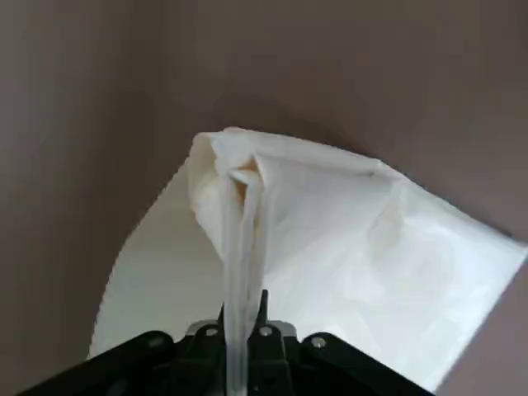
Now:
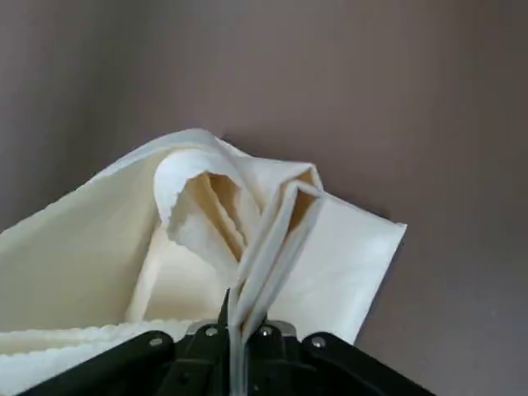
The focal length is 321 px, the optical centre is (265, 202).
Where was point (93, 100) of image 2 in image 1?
[144, 76]
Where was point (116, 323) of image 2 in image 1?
hidden
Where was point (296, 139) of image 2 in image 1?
[373, 114]
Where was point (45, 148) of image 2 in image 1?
[96, 138]
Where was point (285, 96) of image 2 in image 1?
[363, 67]
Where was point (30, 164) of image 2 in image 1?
[80, 157]
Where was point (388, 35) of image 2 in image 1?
out of view
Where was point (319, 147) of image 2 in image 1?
[395, 122]
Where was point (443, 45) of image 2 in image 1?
[527, 4]
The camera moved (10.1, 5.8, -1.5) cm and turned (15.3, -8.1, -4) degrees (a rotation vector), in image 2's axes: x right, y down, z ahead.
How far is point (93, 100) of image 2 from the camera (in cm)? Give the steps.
In image 1: (144, 76)
Lens distortion: small
Corrected for the turn = (144, 76) rotated by (-15.3, 8.1, 4) degrees = (205, 165)
Disparity in x = 205 - 93 = 112 px
Pixels from centre = 205 - 265 = -60 px
Depth = (focal length * move right - pixels from centre * move ahead) / disparity = (321 * 10.1 - (-60) * (-1.5)) / 112 = (3242.1 - 90) / 112 = 3152.1 / 112 = 28.1 cm
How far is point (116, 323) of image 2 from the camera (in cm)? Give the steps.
In image 1: hidden, so can't triangulate
Estimated depth: about 23.6 cm
